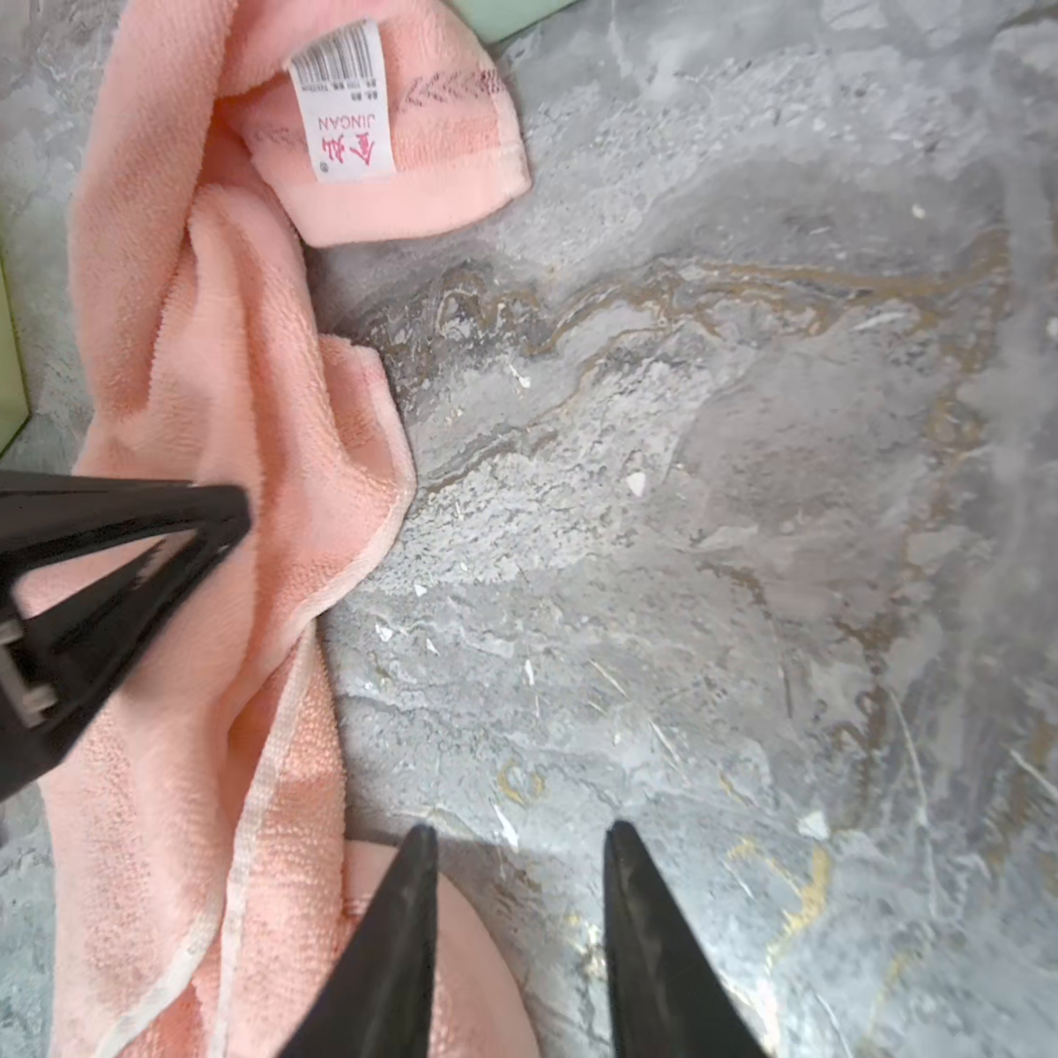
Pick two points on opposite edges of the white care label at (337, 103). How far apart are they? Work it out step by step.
Physical size: about 2.7 cm
Edges: (300, 111), (386, 95)
Size in the image = sqrt((386 - 300)^2 + (111 - 95)^2) = 87 px
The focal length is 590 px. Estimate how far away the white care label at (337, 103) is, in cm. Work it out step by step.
Depth = focal length * physical size / size in the image = 590 * 2.7 / 87 = 18.3 cm
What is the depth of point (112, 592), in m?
0.169
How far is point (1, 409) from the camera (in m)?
0.312
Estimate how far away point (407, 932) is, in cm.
7.1
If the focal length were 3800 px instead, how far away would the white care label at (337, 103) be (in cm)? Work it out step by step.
Depth = focal length * physical size / size in the image = 3800 * 2.7 / 87 = 117.9 cm
